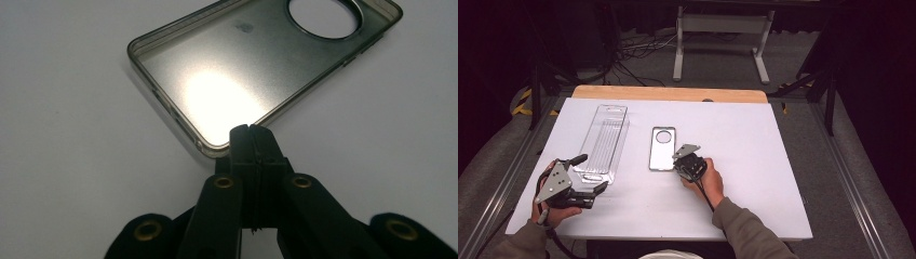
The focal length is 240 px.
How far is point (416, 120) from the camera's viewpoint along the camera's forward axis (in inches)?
5.30

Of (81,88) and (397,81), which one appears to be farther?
(397,81)

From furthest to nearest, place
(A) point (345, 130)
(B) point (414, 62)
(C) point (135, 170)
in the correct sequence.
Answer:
1. (B) point (414, 62)
2. (A) point (345, 130)
3. (C) point (135, 170)

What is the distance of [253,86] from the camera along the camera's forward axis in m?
0.133

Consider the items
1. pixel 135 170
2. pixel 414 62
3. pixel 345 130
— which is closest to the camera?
pixel 135 170

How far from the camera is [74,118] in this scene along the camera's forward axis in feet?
0.374

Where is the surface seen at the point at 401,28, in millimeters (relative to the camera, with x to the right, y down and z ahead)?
(126, -73, 170)

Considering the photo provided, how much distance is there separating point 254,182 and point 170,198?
0.052 meters

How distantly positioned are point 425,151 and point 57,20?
0.223 meters

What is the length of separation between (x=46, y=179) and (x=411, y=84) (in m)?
0.205

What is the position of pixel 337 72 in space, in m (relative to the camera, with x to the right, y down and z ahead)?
(0.067, -0.035, 0.144)

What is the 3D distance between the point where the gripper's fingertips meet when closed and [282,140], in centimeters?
2.0

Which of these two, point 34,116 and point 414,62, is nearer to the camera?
point 34,116

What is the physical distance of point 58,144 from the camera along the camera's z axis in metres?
0.108

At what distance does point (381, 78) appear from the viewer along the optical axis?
0.146 metres

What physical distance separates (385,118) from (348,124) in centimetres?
2.5

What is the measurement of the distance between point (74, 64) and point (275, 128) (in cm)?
11.4

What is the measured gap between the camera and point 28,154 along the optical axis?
0.104m

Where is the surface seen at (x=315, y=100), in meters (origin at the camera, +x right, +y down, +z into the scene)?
(0.050, -0.017, 0.134)

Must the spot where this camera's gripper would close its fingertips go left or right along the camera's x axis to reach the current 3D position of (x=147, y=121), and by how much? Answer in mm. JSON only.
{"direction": "left", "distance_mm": 49}

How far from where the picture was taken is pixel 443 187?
4.64 inches

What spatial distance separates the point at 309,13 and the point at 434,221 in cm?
14.3

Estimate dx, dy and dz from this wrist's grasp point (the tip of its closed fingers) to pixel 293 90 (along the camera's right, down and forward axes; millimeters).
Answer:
(28, -28, 22)

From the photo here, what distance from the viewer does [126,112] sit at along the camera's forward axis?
0.388 feet

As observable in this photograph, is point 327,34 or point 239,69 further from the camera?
point 327,34

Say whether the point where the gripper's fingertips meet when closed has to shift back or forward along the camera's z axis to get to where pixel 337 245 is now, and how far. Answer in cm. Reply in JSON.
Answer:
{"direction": "back", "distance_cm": 7.0}

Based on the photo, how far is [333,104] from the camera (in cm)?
13.3
